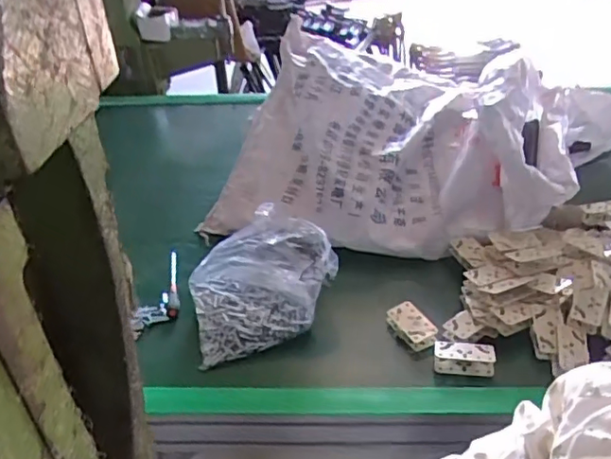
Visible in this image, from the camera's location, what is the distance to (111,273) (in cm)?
22.2

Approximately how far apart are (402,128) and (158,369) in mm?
649

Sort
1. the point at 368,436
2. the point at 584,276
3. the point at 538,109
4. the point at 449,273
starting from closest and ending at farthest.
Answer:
the point at 368,436 → the point at 584,276 → the point at 449,273 → the point at 538,109

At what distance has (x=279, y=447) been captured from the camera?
30.49 inches

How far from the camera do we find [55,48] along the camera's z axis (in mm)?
174

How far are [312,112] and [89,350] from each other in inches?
36.31

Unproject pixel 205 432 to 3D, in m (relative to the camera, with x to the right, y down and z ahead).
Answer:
(-0.131, 0.268, 0.759)

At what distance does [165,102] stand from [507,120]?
3.686 feet

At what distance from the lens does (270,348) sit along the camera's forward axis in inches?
32.57

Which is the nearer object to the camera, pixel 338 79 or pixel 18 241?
pixel 18 241

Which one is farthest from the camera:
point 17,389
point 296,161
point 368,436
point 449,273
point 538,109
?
point 538,109

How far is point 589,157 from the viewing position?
1.254m

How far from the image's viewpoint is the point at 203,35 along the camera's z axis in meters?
2.036

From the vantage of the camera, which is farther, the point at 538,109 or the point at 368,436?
the point at 538,109

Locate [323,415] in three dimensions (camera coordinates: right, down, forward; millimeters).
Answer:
(24, 238, 730)

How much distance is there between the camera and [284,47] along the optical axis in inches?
51.03

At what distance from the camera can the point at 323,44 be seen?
4.092ft

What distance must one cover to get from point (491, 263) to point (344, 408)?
0.341 meters

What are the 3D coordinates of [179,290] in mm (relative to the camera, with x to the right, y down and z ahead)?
(-202, 98, 943)

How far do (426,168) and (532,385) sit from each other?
0.464m

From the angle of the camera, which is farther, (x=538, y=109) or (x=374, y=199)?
(x=538, y=109)

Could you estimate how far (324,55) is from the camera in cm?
121.0

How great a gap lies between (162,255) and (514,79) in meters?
0.706
